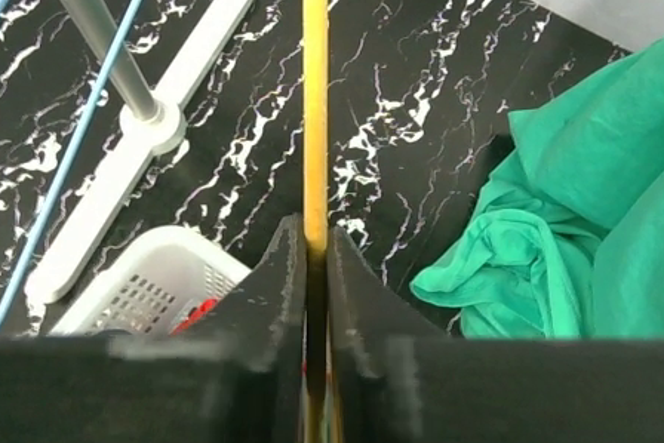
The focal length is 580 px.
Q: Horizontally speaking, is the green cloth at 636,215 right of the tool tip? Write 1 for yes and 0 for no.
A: 1
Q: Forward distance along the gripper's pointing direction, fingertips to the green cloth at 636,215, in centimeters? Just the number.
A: 12.9
